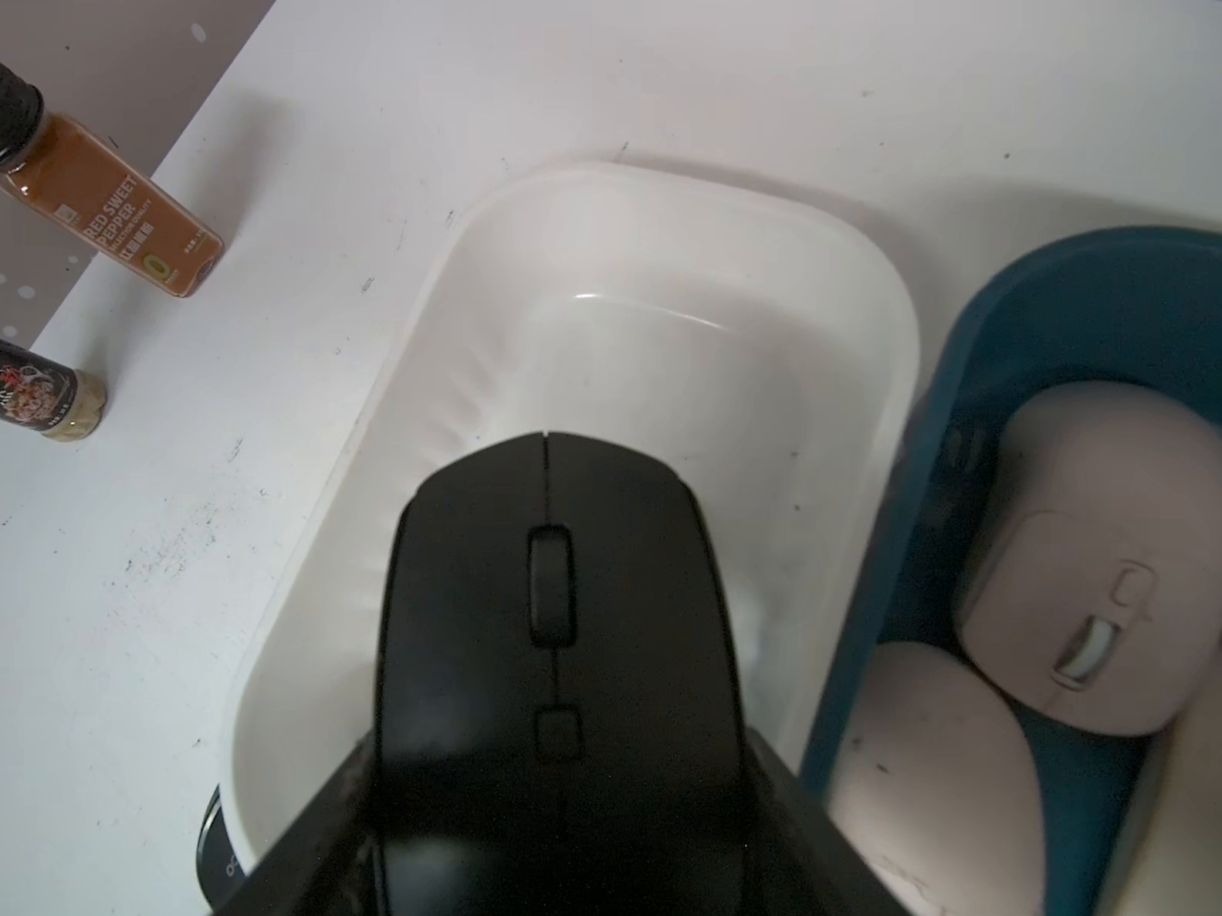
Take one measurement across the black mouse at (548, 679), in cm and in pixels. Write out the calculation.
Real size ≈ 5.5 cm
Opposite edges: (377, 679), (736, 679)
Size in pixels = 736 − 377 = 359 px
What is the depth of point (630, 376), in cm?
23.2
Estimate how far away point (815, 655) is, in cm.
13.4
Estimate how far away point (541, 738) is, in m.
0.074
